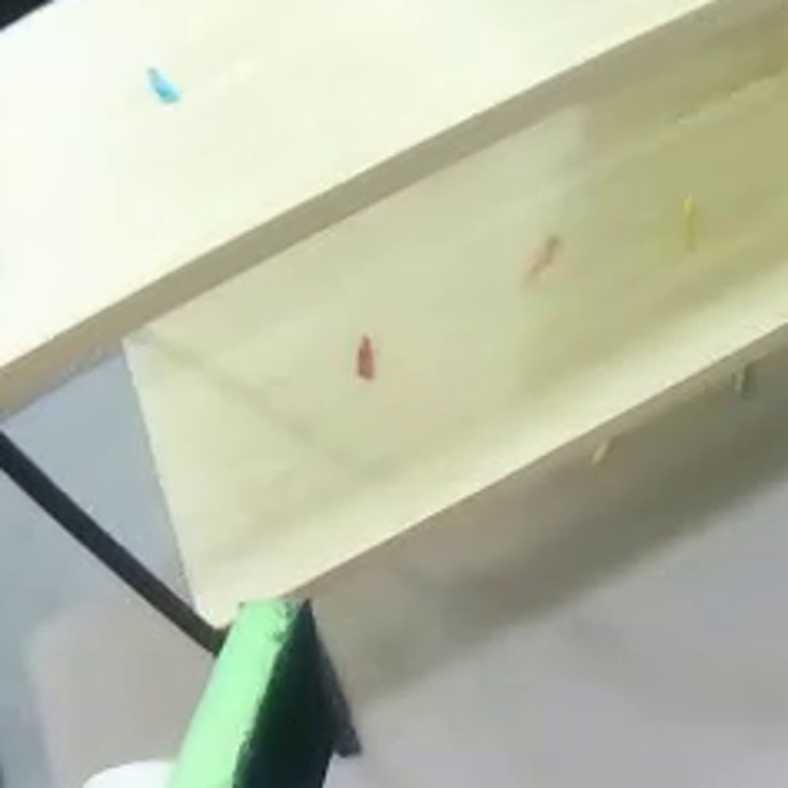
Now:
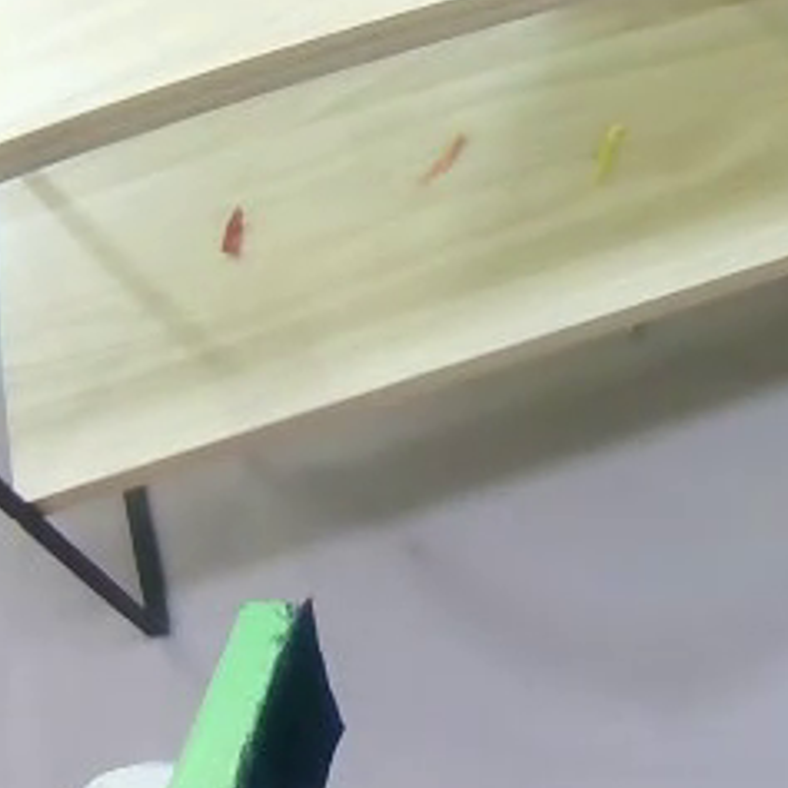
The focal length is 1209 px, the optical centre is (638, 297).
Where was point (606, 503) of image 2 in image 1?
[748, 555]
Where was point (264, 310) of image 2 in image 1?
[405, 421]
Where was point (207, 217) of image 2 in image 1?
[338, 349]
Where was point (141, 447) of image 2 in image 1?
[318, 558]
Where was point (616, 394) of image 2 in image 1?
[737, 455]
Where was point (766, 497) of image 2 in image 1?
out of view
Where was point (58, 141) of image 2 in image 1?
[213, 266]
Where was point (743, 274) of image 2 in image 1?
out of view
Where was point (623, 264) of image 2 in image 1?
[721, 317]
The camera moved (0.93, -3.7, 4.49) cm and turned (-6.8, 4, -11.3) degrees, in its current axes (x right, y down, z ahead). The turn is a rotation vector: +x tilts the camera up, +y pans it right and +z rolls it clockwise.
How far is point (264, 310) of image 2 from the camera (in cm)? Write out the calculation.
Same point in image 1: (405, 421)
Lens distortion: too large to triangulate
Depth ~ 47.5 cm
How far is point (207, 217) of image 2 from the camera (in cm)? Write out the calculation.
Same point in image 1: (338, 349)
Lens distortion: too large to triangulate
Depth ~ 50.0 cm
